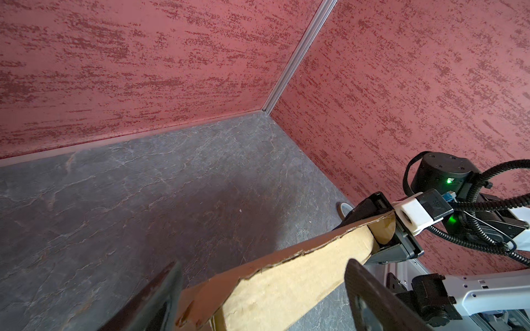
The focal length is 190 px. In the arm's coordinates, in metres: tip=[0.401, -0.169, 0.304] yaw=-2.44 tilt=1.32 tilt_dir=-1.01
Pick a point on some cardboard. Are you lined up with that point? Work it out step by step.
Cardboard: at (260, 295)
Spot straight below the gripper: (220, 302)
Gap right in the picture ≈ 0.033 m
Gap up in the picture ≈ 0.008 m
Picture right, in the arm's axes = (cos(yaw), sin(yaw)) = (cos(-2.44), sin(-2.44)) = (-0.764, -0.645)
Picture up, in the arm's axes = (-sin(yaw), cos(yaw)) = (0.645, -0.764)
Move = gap right · picture right + gap up · picture up = 0.033 · (-0.764, -0.645) + 0.008 · (0.645, -0.764) = (-0.020, -0.027) m
Goal = tip + move = (0.401, -0.169) + (-0.020, -0.027) = (0.381, -0.196) m
Distance to move = √((-0.020)² + (-0.027)²) = 0.034 m
Lined up (within 0.02 m)? 0.034 ≥ 0.02, so no
